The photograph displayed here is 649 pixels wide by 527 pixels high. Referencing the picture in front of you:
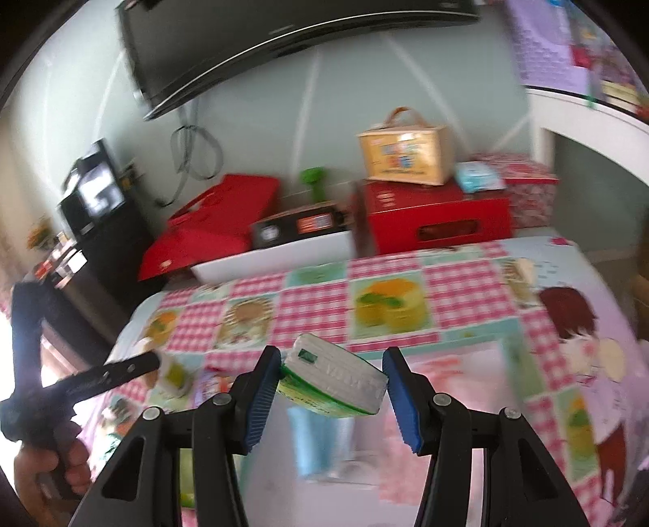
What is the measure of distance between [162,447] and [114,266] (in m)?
0.899

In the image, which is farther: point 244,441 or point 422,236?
point 422,236

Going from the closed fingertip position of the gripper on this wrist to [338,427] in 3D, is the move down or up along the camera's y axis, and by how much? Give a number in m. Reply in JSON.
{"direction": "down", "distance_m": 0.108}

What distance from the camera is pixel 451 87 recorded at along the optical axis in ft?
1.516

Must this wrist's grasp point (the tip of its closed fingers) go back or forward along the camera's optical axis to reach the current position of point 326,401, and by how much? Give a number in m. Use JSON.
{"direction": "back", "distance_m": 0.031}

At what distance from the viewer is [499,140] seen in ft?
1.736

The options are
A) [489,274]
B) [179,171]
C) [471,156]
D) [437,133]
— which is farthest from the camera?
[179,171]

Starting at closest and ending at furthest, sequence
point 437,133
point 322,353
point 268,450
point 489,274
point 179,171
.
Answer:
point 322,353 < point 268,450 < point 489,274 < point 437,133 < point 179,171

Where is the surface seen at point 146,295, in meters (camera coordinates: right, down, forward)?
(-0.677, 0.035, 0.744)

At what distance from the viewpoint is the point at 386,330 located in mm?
330

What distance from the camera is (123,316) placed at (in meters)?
0.752

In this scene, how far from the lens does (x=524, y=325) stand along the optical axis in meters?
0.259

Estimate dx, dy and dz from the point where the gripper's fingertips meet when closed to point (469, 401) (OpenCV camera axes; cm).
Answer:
(12.9, 7.1, 5.7)

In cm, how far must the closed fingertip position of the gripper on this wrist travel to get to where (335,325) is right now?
23.3

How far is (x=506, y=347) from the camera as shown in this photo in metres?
0.228

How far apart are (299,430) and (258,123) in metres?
0.760

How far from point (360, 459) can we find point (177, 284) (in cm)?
84.3

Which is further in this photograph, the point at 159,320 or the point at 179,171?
the point at 179,171

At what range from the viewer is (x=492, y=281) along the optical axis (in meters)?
0.330

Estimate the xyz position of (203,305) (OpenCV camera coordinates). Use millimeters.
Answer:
(-273, 41, 491)

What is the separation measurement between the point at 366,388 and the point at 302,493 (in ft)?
0.663

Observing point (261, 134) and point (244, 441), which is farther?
point (261, 134)

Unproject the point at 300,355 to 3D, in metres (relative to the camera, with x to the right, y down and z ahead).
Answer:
(-0.012, 0.029, 0.100)

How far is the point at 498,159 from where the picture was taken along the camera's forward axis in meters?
0.514

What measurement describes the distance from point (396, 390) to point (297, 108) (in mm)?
735

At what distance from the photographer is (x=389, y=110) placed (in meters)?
0.550

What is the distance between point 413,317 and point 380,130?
45.2 cm
